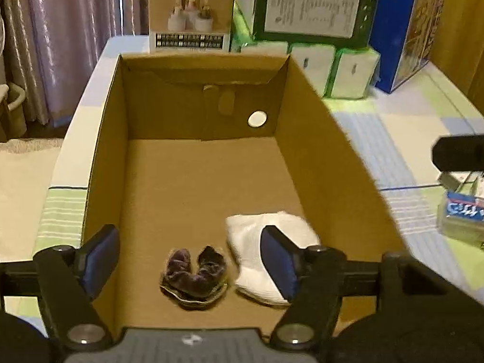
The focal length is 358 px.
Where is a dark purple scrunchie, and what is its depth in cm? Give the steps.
Pixel: (197, 278)
Edge pixels: (159, 281), (228, 275)
Apparent span = √((228 - 159)² + (281 - 275)²) = 69 px
Physical span ≈ 6.1 cm
Distance = focal length · physical span / apparent span = 358 · 6.1 / 69 = 31.6 cm
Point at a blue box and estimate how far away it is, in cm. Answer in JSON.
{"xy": [409, 26], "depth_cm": 52.7}
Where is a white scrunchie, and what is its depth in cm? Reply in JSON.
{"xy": [248, 247], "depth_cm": 31.6}
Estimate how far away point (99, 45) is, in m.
1.61
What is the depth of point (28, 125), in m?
1.70
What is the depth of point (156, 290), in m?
0.32
